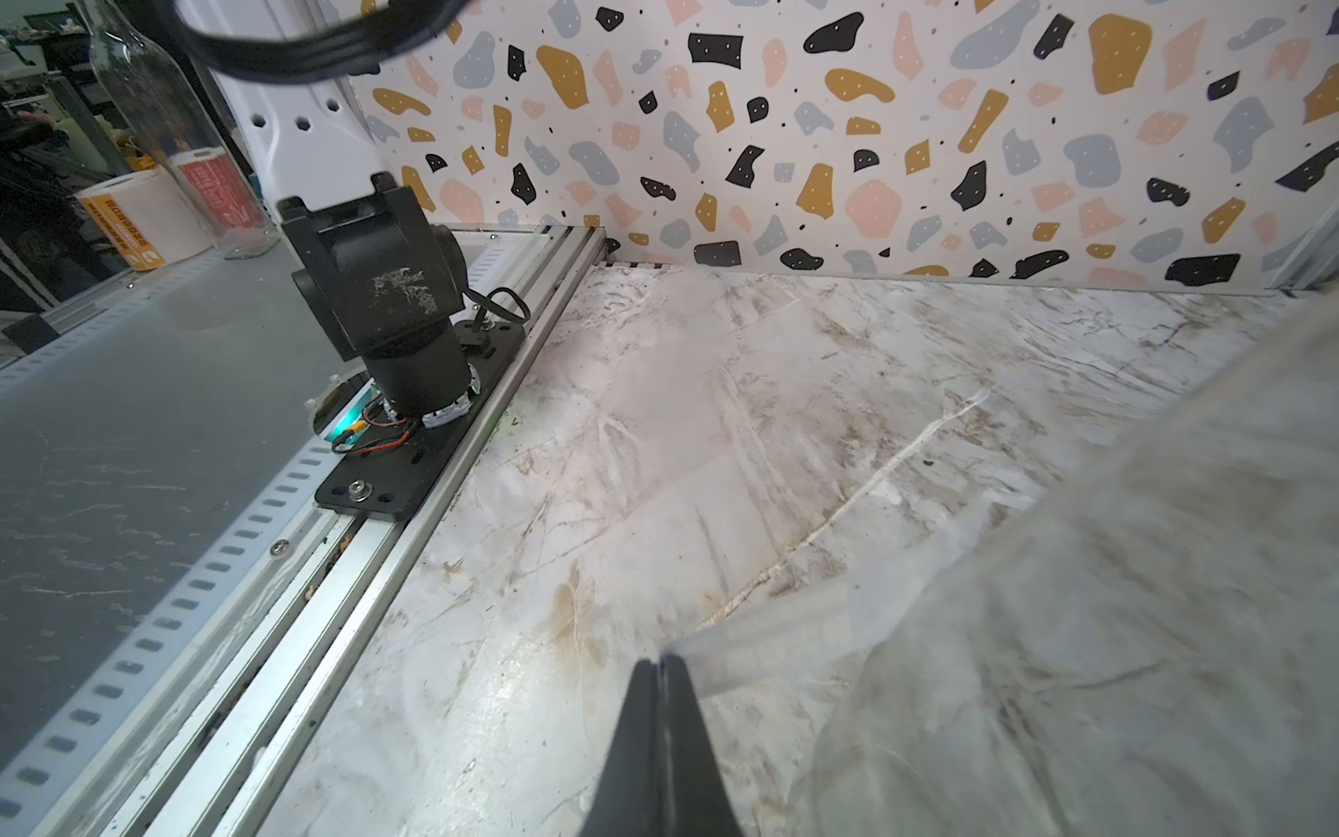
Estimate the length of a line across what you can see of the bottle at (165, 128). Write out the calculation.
Real span ≈ 8.1 cm
Endpoints: (139, 145), (201, 107)
Apparent span = √((201 − 139)² + (145 − 107)²) = 73 px
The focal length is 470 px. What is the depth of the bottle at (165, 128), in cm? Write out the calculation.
Distance = focal length × real span / apparent span = 470 × 8.1 / 73 = 52.2 cm
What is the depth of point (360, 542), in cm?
29.1
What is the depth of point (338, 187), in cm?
24.9
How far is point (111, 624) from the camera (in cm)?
26.1
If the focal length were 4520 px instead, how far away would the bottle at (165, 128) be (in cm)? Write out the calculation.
Distance = focal length × real span / apparent span = 4520 × 8.1 / 73 = 501.5 cm
